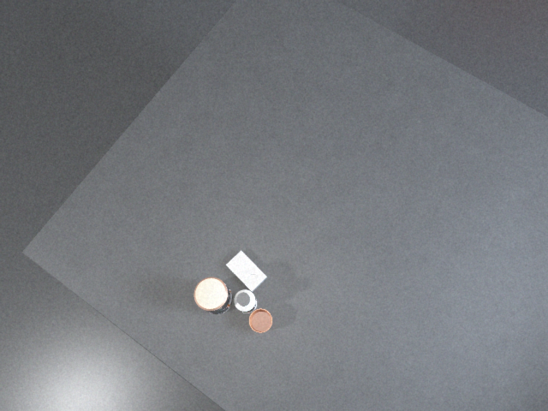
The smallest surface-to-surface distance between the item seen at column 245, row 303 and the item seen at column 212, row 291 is 11 millimetres.
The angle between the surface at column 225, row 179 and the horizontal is 0°.
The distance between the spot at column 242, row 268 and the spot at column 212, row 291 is 128 millimetres.
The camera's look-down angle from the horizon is 73°.
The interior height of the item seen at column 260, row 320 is 33 millimetres.
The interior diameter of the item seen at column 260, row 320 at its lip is 51 millimetres.
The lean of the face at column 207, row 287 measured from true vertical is 90°.
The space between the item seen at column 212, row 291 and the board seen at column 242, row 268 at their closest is 33 millimetres.
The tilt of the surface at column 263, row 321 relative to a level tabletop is 0°.
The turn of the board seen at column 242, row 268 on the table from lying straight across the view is 46°.
